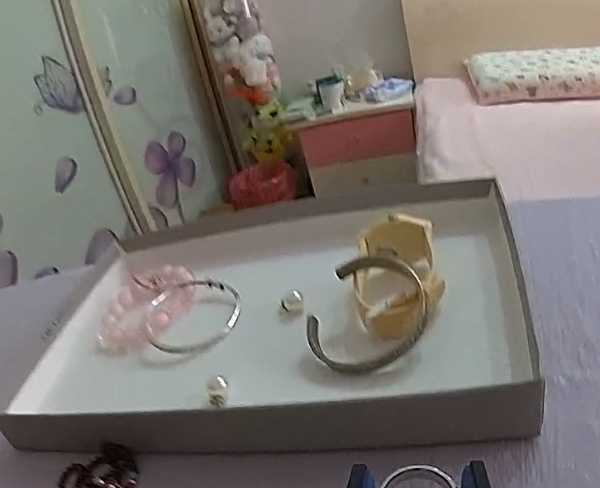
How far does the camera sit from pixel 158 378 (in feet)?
0.999

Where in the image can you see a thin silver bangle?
(202, 327)

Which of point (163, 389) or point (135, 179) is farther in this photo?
point (135, 179)

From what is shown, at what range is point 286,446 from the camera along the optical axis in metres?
0.217

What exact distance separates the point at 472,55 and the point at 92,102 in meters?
1.426

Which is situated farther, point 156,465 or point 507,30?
point 507,30

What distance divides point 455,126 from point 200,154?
109.3 cm

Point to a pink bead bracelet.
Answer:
[148,311]

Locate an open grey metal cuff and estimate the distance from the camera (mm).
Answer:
(354, 361), 263 mm

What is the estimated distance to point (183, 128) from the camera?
6.566 feet

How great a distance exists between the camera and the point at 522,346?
0.740ft

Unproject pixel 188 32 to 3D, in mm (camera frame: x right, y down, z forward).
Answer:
(-524, -940, 2096)

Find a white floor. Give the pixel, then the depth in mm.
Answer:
(271, 370), 278 mm

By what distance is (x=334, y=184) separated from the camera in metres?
2.034

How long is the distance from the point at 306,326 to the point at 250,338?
0.037m

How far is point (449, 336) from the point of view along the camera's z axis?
0.848ft

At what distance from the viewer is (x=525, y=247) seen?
0.316 metres

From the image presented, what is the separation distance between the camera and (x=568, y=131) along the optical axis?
127.3cm

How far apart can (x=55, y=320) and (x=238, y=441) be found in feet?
0.719

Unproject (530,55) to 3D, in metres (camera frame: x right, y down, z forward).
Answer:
(0.828, -0.771, 1.742)
